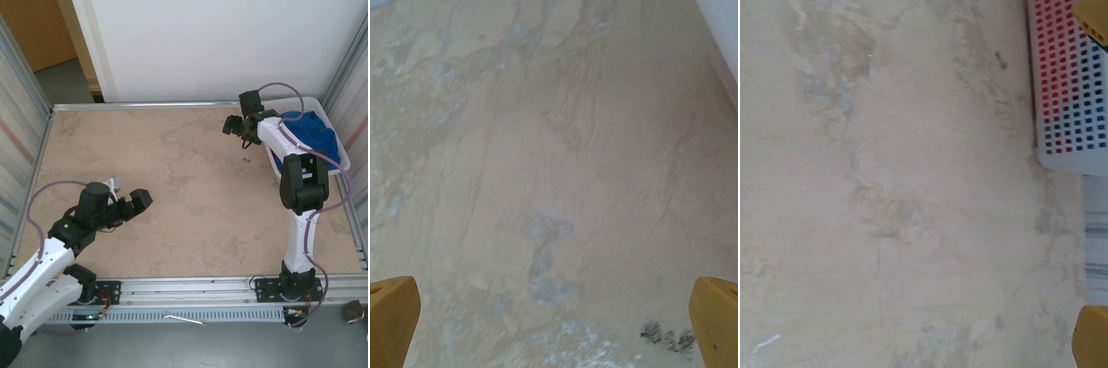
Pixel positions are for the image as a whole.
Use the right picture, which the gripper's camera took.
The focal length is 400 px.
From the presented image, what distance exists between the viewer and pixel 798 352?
0.24m

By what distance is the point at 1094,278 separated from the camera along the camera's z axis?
2.535ft

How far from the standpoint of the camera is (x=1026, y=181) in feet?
1.78

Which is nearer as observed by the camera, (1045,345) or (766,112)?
(766,112)

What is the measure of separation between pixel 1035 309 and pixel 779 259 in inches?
15.69

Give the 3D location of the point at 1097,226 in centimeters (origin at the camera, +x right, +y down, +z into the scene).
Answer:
(31.7, 7.9, 78.3)

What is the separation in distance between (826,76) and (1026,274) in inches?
14.61

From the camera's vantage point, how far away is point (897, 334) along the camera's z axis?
0.32 m

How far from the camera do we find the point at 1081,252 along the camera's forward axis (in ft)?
2.31

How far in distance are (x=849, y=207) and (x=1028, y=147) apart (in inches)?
13.29

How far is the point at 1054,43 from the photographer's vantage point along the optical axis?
541 millimetres

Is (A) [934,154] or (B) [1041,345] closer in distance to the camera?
(A) [934,154]

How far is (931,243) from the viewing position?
364 mm

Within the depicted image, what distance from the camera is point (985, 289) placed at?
1.433 ft

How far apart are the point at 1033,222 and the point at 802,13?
1.337 ft

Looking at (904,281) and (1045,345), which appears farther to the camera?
(1045,345)

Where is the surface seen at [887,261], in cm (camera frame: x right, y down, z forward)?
(-2.9, 6.1, 31.3)
